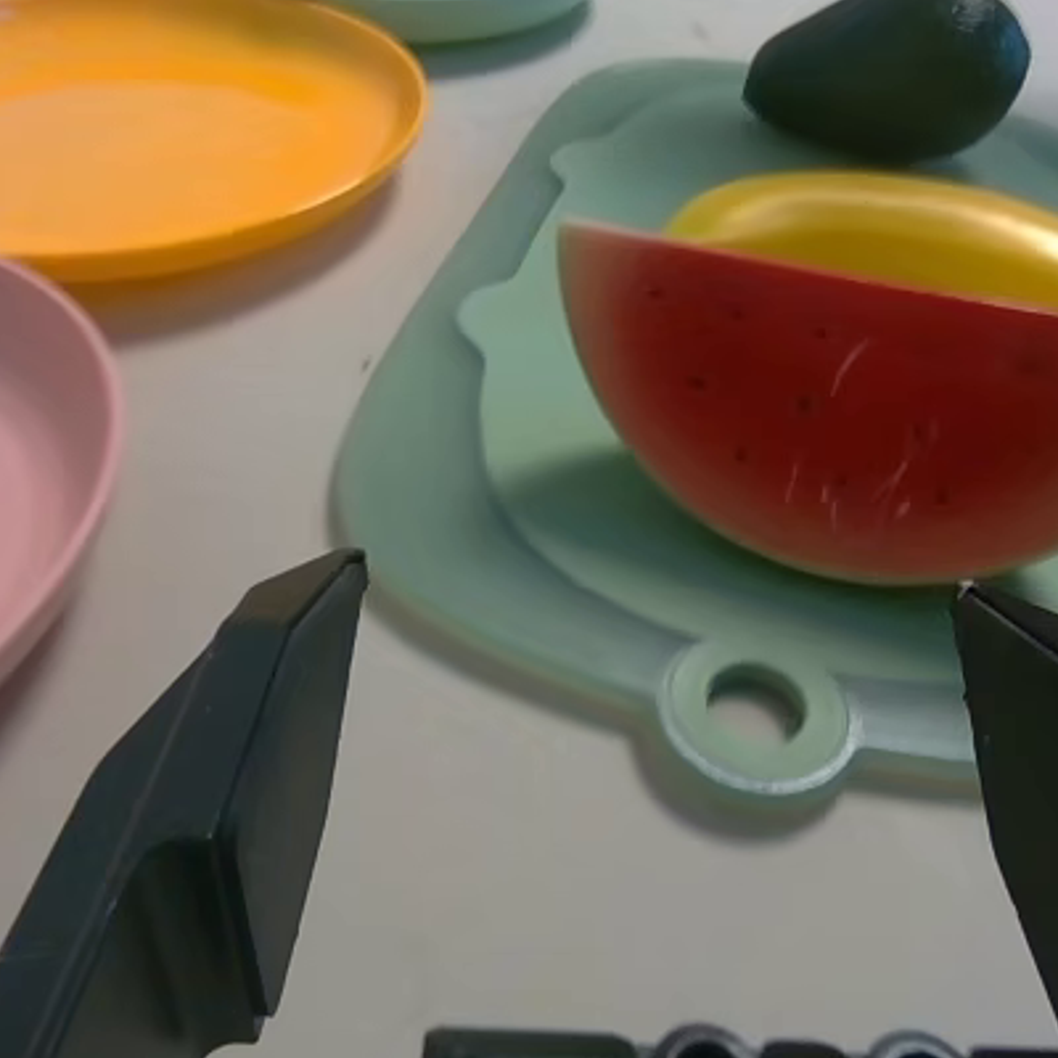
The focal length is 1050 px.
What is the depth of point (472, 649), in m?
0.201
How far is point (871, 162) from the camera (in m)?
0.362
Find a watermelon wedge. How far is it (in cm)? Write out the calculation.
Location: (874, 432)
Edge pixels: (863, 581), (915, 292)
Apparent span = sqrt((915 - 863)^2 + (581 - 292)^2) = 294 px
Actual span: about 5.5 cm
Distance from the camera = focal length * actual span / apparent span = 1050 * 5.5 / 294 = 19.6 cm
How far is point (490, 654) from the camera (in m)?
0.200
